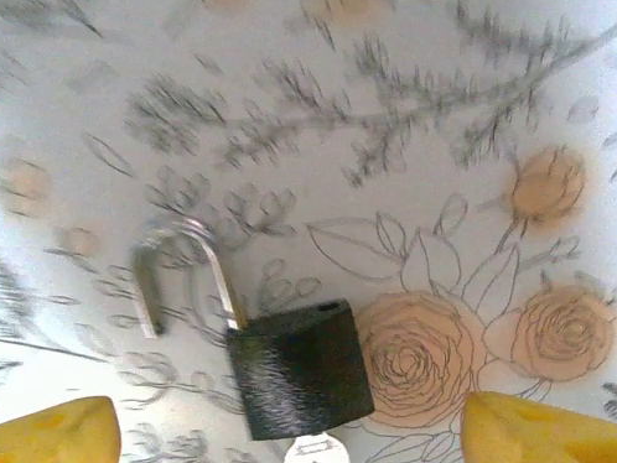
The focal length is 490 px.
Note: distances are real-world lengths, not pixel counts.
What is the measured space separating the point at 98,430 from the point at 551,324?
4.38 inches

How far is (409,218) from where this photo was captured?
0.12 meters

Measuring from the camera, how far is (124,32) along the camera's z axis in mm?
111

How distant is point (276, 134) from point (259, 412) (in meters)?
0.07

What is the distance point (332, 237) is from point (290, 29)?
0.167ft

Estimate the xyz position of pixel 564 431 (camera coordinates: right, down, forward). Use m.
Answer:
(0.039, 0.030, 0.075)

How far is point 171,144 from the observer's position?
0.12 meters

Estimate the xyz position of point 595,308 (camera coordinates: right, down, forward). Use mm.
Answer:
(75, 20, 129)

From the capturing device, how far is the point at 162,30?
4.41 inches

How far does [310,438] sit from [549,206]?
86mm

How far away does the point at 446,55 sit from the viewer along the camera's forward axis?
0.12 meters

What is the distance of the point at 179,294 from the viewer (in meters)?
0.12

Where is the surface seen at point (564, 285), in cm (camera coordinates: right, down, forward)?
(6.6, 1.4, 12.8)

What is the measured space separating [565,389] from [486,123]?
74mm

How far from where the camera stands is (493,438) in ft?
0.27

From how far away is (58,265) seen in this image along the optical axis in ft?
0.39

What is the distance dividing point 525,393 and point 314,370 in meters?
0.06

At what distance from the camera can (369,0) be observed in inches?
4.49
